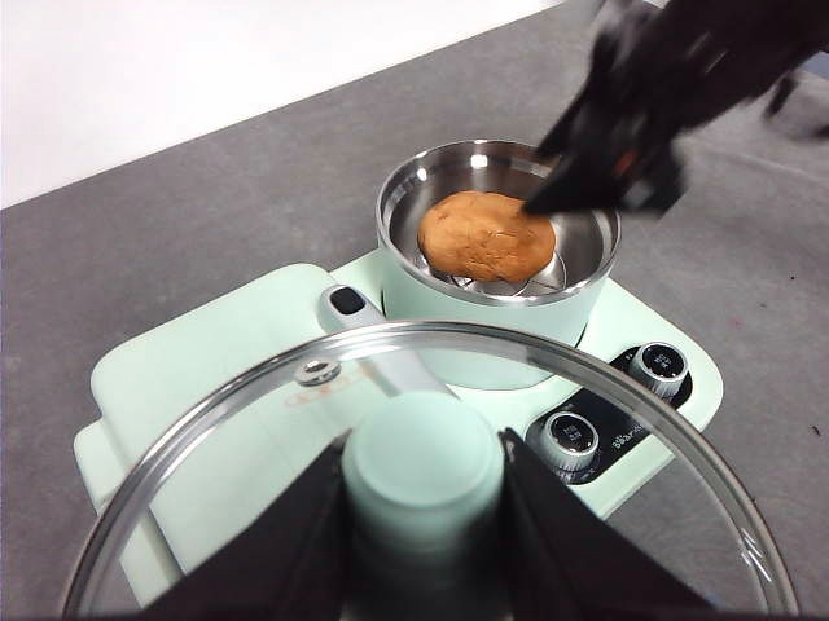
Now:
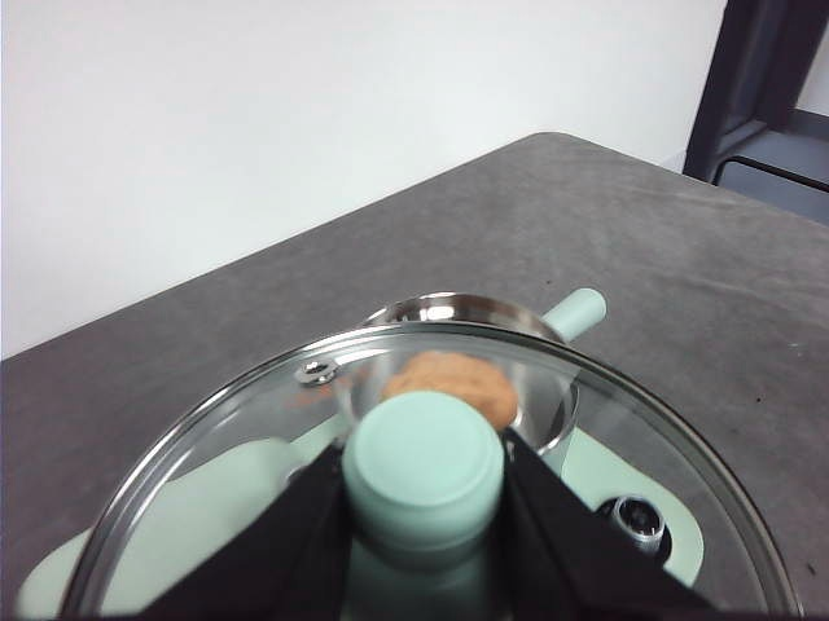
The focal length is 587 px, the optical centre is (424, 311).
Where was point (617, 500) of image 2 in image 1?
[641, 346]
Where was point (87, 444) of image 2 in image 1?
[138, 272]
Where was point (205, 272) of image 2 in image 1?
[244, 118]
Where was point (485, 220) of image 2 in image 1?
[532, 82]
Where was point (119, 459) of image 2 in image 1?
[169, 287]
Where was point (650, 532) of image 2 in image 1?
[671, 376]
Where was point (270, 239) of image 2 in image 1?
[309, 89]
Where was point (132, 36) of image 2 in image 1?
out of view
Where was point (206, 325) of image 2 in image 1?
[247, 170]
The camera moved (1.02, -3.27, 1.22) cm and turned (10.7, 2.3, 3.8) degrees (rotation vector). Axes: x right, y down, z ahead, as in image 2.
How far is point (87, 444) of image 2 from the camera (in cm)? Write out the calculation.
Match in image 1: (138, 272)
Lens distortion: small
With the camera's turn undone = (138, 272) rotated by (-10.7, -2.3, -3.8) degrees = (107, 403)
Shift in y = 403 − 444 = -41 px
Pixels from centre = 403 − 311 = 92 px
Depth = (focal length × move down − pixels from centre × move ahead) / shift = (587 × (-3.27) − 92 × 1.22) / (-41) = (-1919.49 − 112.24) / (-41) = -2031.73 / (-41) = 49.6 cm
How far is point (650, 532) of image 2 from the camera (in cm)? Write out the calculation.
Match in image 1: (671, 376)
Lens distortion: small
With the camera's turn undone = (671, 376) rotated by (-10.7, -2.3, -3.8) degrees = (660, 472)
Shift in y = 472 − 532 = -60 px
Pixels from centre = 472 − 311 = 161 px
Depth = (focal length × move down − pixels from centre × move ahead) / shift = (587 × (-3.27) − 161 × 1.22) / (-60) = (-1919.49 − 196.42) / (-60) = -2115.91 / (-60) = 35.3 cm
